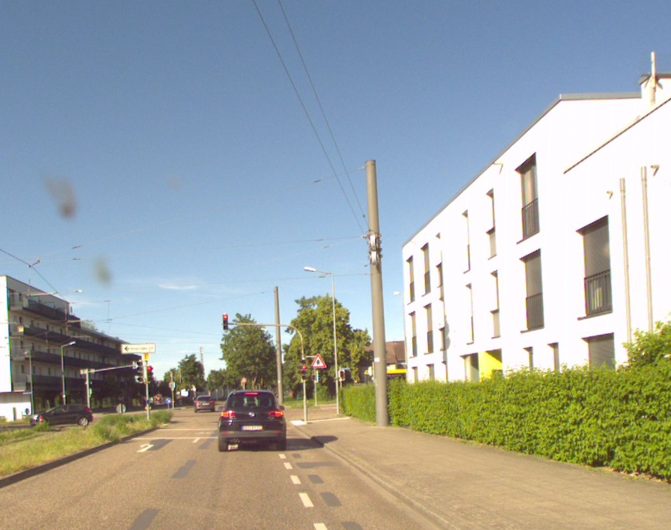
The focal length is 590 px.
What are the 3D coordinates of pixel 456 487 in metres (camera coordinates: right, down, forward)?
(1.68, 3.08, 8.10)

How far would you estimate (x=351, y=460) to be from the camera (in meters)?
11.9

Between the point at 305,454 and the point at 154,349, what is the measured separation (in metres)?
18.0

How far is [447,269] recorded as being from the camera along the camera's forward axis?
2685cm

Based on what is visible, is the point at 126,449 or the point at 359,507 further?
the point at 126,449

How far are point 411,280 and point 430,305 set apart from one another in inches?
139

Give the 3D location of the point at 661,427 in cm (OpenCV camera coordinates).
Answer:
(419, 213, 796)

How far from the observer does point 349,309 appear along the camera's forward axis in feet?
203

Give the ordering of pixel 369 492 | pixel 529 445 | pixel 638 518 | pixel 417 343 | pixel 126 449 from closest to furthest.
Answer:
pixel 638 518 → pixel 369 492 → pixel 529 445 → pixel 126 449 → pixel 417 343

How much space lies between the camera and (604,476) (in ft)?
27.7

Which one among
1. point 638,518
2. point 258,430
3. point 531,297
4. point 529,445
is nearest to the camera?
point 638,518

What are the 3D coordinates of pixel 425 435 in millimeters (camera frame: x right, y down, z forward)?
(2615, 4934, 17163)

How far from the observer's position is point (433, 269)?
28.6 metres

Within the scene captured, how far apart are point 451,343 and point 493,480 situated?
1765 centimetres

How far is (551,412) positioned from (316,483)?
14.2 feet

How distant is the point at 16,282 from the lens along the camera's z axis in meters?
66.7

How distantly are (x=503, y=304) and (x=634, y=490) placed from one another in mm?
14071

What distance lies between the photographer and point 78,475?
10.1 metres

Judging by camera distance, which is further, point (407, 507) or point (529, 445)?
point (529, 445)

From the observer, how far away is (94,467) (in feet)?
37.6

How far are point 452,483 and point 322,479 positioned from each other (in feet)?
7.85

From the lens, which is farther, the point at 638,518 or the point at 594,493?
the point at 594,493

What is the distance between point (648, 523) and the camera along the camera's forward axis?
18.5 feet
